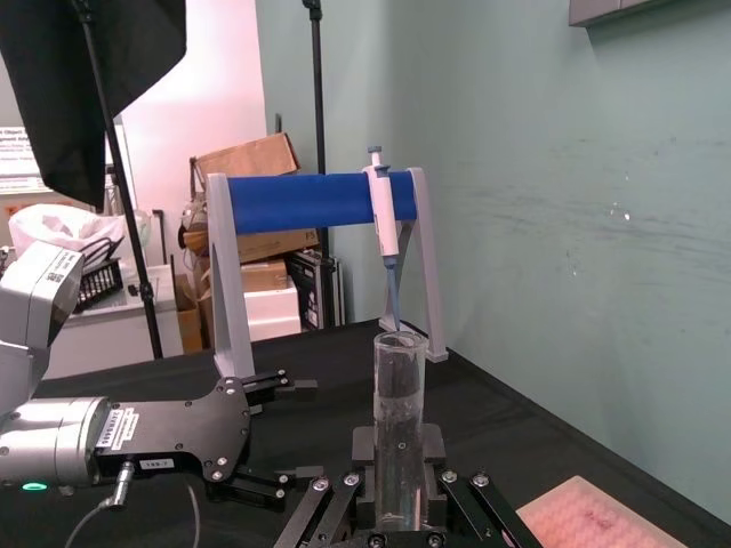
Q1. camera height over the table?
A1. 0.313 metres

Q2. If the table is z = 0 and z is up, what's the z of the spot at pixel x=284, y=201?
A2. 0.239 metres

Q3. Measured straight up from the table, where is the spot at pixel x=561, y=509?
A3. 0.059 metres

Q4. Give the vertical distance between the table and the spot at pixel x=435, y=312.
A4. 0.065 metres

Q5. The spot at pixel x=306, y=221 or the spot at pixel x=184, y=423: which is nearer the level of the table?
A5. The spot at pixel x=184, y=423

